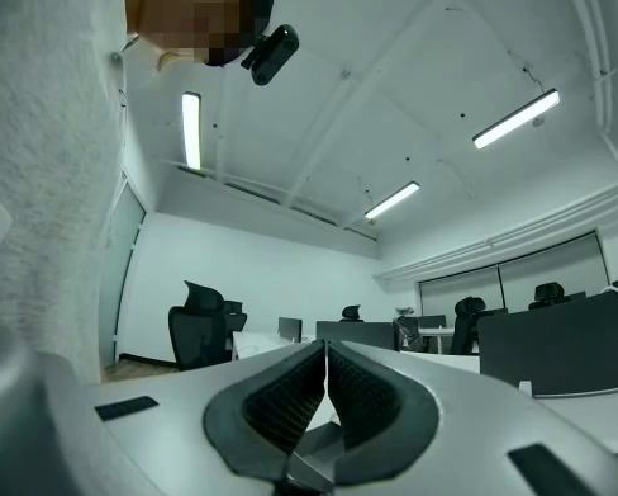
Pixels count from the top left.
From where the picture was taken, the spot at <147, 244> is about 2.55 metres away.
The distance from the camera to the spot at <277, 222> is 3.73 metres.
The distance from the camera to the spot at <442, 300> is 3.37 metres.
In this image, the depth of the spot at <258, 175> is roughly 3.46 metres.
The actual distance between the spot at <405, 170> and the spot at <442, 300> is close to 2.71 metres.
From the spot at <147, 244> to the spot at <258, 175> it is 2.25 metres.
